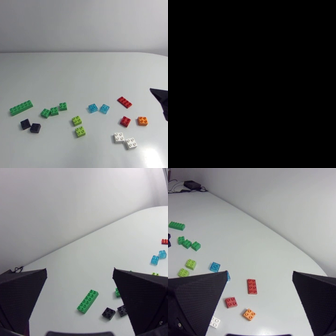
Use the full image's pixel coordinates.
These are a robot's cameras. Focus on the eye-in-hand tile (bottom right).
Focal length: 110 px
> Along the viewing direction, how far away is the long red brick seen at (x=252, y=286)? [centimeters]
39 cm
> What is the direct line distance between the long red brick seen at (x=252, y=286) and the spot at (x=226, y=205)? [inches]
28 in
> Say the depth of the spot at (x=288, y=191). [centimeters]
60 cm
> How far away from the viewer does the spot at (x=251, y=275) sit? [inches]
17 in
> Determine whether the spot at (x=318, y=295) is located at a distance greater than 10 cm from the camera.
no
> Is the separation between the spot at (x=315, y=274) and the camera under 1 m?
yes
